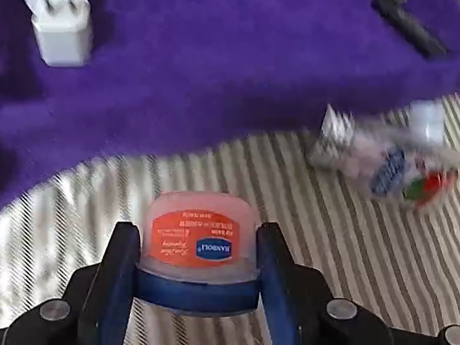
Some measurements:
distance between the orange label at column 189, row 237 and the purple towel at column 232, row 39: 16 centimetres
